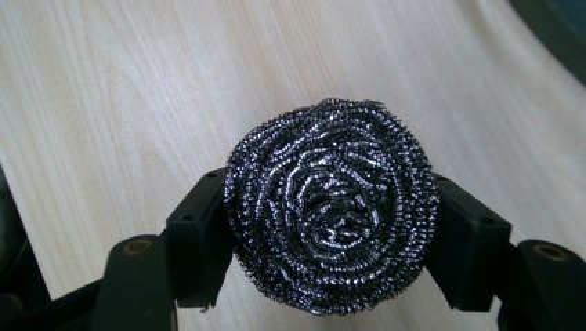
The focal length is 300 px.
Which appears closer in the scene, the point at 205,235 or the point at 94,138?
the point at 205,235

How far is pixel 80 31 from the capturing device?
0.457 ft

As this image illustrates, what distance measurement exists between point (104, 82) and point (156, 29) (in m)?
0.035

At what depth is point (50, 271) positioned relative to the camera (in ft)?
0.456

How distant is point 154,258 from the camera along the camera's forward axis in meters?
0.060

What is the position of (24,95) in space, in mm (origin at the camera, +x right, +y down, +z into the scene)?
(-127, -33, 141)

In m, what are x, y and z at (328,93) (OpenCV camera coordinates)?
(0.015, -0.031, 0.129)

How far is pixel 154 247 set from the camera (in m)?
0.064

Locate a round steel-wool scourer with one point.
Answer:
(332, 207)

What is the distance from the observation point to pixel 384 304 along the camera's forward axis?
12.6 cm

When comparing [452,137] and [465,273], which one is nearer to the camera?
[465,273]

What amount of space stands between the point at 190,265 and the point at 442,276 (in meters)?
0.060

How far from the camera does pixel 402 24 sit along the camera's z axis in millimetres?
127

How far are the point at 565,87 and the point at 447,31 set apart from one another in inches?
2.05

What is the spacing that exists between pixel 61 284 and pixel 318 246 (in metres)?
0.142

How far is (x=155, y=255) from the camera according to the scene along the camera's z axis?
0.201ft

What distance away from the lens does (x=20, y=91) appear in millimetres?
141
